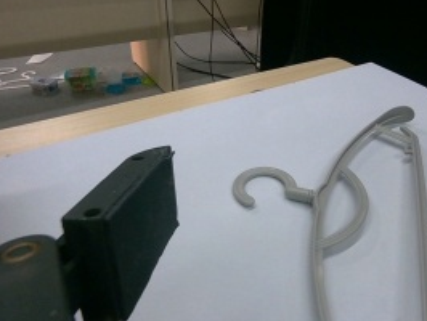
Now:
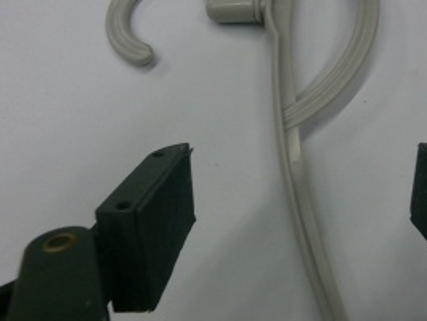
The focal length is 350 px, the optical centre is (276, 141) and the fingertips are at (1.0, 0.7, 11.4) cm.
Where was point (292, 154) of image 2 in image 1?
[319, 262]
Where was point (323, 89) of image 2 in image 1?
[337, 237]
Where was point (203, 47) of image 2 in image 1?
[278, 208]
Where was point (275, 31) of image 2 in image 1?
[317, 207]
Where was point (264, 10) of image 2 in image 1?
[313, 197]
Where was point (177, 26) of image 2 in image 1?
[268, 195]
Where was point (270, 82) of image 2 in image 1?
[310, 229]
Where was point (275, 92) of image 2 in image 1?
[313, 232]
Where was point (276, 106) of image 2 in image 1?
[313, 238]
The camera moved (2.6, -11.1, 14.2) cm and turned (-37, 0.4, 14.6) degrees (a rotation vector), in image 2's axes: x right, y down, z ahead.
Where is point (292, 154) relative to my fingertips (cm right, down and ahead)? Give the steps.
In image 1: (319, 262)
Lens distortion: small
With the camera's turn undone = (319, 262) rotated by (37, -0.4, -14.6) degrees = (316, 15)
Parallax in y = 15 − 154 = -139 px
Pixels from centre = 15 − 141 = -126 px
Depth = (focal length × move down − pixels from centre × move ahead) ÷ parallax = (350 × (-11.1) − (-126) × 14.2) ÷ (-139) = (-3885 − (-1789.2)) ÷ (-139) = -2095.8 ÷ (-139) = 15.1 cm
Right of the camera = (x − centre x) × depth ÷ focal length = (292 − 276) × 15.1 ÷ 350 = 0.7 cm
Down from the camera = (y − centre y) × depth ÷ focal length = (154 − 141) × 15.1 ÷ 350 = 0.6 cm
Offset = (right, down, depth) − fingertips = (0.7, 0.6, 15.1) − (1.0, 0.7, 11.4) = (-0.3, -0.1, 3.7) cm
Between the fingers? no
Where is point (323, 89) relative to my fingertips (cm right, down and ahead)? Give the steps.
In image 1: (337, 237)
Lens distortion: small
With the camera's turn undone = (337, 237) rotated by (37, -0.4, -14.6) degrees = (330, -15)
Parallax in y = -15 − 89 = -104 px
Pixels from centre = -15 − 141 = -156 px
Depth = (focal length × move down − pixels from centre × move ahead) ÷ parallax = (350 × (-11.1) − (-156) × 14.2) ÷ (-104) = (-3885 − (-2215.2)) ÷ (-104) = -1669.8 ÷ (-104) = 16.1 cm
Right of the camera = (x − centre x) × depth ÷ focal length = (323 − 276) × 16.1 ÷ 350 = 2.2 cm
Down from the camera = (y − centre y) × depth ÷ focal length = (89 − 141) × 16.1 ÷ 350 = -2.4 cm
Offset = (right, down, depth) − fingertips = (2.2, -2.4, 16.1) − (1.0, 0.7, 11.4) = (1.2, -3.1, 4.7) cm
Between the fingers? no
